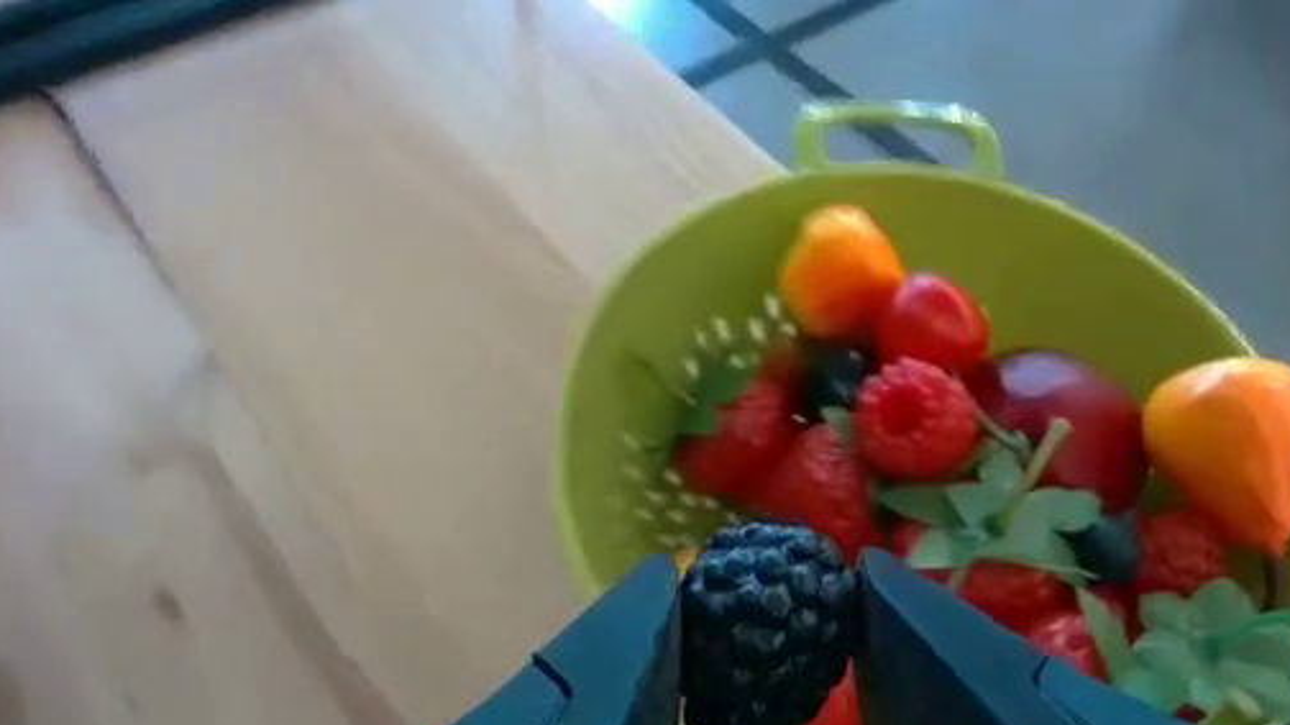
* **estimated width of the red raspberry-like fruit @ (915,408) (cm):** 2
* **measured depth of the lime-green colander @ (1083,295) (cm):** 20
